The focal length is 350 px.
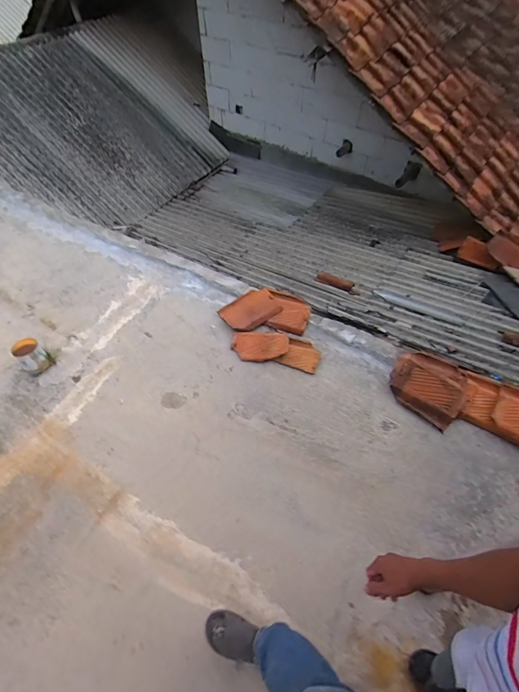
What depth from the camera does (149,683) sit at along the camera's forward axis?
1.038 m

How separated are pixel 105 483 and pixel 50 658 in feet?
1.705

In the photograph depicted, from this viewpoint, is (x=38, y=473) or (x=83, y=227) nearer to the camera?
(x=38, y=473)

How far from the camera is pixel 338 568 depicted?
3.975ft

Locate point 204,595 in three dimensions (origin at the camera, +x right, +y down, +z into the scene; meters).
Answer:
(-0.182, 0.835, 1.162)

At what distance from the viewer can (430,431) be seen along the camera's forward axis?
1491mm

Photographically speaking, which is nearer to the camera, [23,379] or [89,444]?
[89,444]

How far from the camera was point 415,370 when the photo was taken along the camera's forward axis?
5.156 feet

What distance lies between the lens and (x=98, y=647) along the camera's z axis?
1.086 metres

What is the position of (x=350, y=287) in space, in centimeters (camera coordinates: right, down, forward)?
(68.3, -44.1, 260.6)

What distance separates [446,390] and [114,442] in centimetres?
144.2

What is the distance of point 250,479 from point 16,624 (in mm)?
876

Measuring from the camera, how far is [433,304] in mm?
2362

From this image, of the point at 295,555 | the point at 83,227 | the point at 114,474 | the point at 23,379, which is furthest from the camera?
the point at 83,227

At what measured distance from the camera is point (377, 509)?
132.0cm

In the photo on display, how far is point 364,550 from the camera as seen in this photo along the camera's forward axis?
4.072 feet

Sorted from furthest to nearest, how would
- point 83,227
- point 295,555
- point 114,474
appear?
point 83,227
point 114,474
point 295,555

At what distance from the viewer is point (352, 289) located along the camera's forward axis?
8.467 feet

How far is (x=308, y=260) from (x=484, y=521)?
2.136 m

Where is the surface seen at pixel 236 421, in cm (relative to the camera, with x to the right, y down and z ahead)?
(-10.3, 33.1, 152.8)

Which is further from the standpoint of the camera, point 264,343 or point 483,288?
point 483,288

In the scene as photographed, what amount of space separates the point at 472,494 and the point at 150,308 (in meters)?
1.723

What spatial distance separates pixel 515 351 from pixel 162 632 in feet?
7.094
